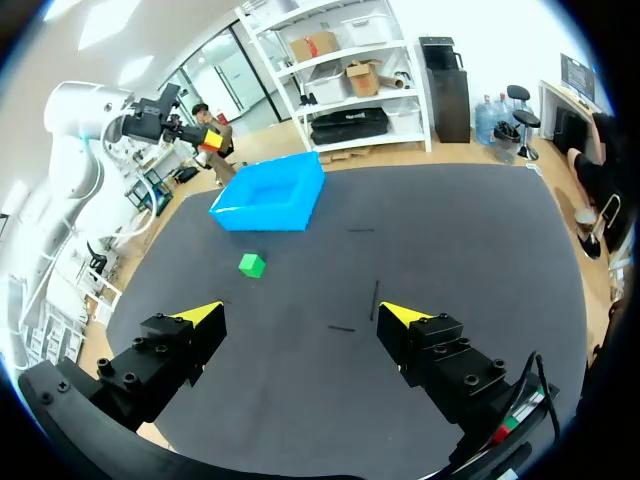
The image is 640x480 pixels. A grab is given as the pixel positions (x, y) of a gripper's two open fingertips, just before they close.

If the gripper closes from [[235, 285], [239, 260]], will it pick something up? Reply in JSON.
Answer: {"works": false, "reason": "misses"}

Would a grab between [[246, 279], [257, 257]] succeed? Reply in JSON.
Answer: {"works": true}

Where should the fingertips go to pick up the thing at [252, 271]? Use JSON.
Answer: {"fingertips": [[246, 285], [260, 252]]}

